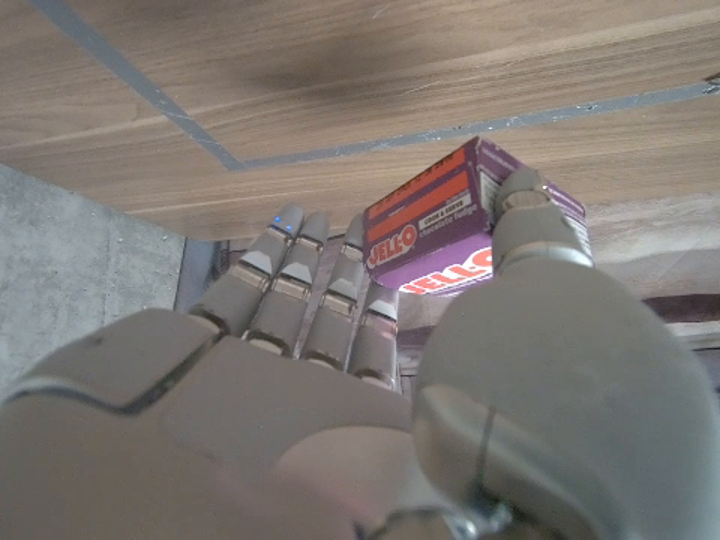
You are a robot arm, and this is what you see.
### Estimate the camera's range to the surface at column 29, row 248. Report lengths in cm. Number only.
35.1

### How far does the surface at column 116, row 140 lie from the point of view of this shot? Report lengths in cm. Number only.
29.6

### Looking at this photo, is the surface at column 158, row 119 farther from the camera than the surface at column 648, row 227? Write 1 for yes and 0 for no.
0

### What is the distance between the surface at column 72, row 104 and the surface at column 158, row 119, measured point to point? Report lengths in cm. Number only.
5.8

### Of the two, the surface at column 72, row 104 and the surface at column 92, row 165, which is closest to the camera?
surface at column 72, row 104

